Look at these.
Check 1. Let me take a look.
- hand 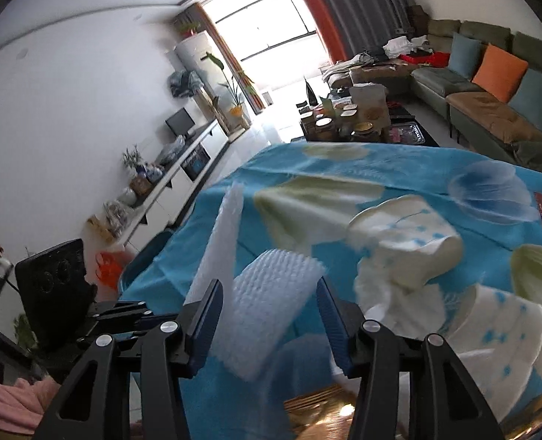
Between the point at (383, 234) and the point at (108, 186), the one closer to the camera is the point at (383, 234).
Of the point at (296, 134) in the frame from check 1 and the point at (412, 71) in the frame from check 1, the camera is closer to the point at (412, 71) in the frame from check 1.
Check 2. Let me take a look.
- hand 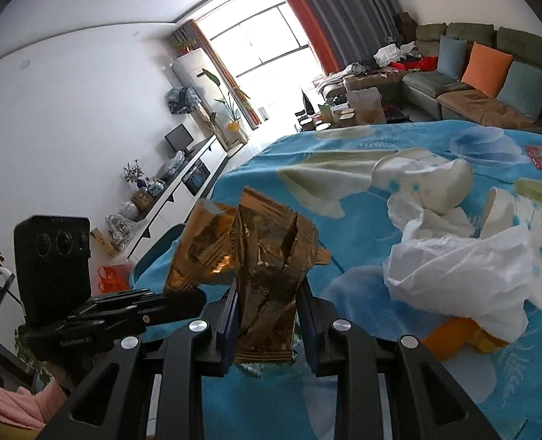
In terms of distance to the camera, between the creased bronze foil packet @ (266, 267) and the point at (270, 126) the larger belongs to the point at (270, 126).
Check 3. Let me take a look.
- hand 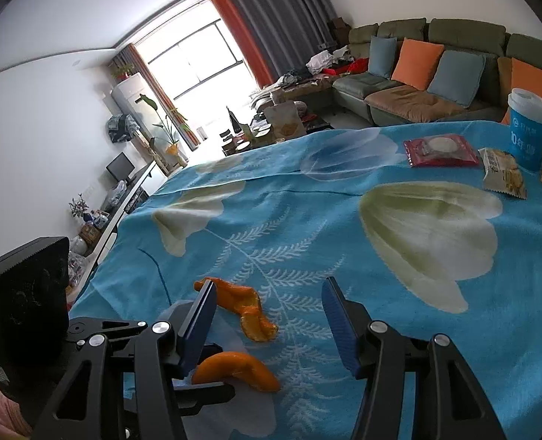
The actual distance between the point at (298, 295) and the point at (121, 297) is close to 22 centimeters.
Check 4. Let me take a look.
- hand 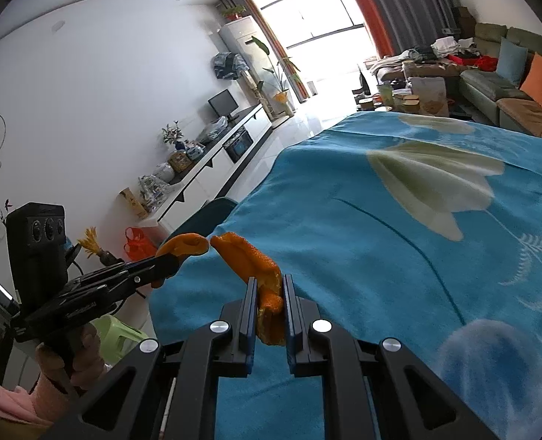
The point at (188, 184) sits 168 centimeters from the camera.
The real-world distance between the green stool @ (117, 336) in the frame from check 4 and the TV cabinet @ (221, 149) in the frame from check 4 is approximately 172 centimeters.
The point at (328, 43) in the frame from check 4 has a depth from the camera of 273 centimeters.
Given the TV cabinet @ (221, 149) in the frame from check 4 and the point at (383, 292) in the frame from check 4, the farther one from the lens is the TV cabinet @ (221, 149) in the frame from check 4.
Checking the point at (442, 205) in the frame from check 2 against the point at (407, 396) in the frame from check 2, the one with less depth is the point at (407, 396) in the frame from check 2.
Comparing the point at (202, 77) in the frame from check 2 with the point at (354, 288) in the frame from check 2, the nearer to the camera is the point at (354, 288) in the frame from check 2.
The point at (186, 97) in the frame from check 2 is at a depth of 255 centimeters.
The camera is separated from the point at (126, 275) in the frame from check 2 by 145 centimeters.
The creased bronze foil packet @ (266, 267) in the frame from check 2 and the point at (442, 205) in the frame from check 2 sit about 15 centimeters from each other.
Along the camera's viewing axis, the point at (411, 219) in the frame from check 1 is 15 centimeters out.
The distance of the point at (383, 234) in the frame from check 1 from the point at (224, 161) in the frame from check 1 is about 254 centimeters.
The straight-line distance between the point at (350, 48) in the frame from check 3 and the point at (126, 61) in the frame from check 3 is 317 centimeters.
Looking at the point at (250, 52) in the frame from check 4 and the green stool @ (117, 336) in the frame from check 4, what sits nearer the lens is the green stool @ (117, 336) in the frame from check 4.
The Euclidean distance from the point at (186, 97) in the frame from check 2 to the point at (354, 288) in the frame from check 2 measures 316 centimeters.
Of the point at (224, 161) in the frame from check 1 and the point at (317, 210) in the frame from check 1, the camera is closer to the point at (317, 210) in the frame from check 1.
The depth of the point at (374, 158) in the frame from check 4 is 21 centimeters.
